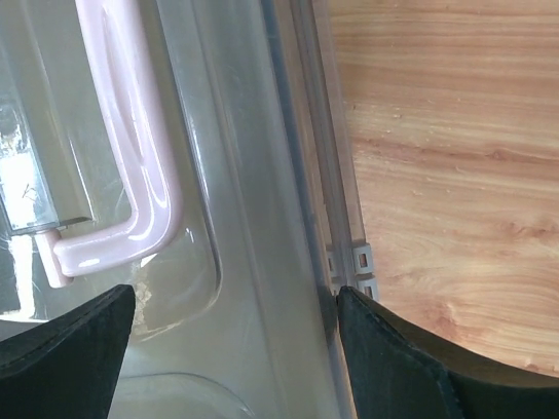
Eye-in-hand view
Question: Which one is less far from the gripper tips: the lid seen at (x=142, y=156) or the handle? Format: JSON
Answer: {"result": "lid"}

